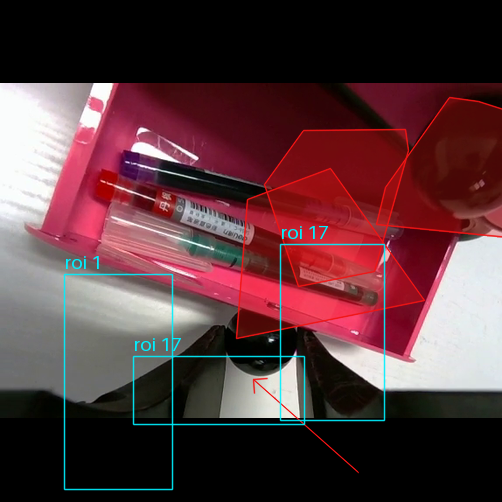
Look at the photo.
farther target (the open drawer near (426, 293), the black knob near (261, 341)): The open drawer.
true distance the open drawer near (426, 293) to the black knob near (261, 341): 101 mm.
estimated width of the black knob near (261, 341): 29 mm.
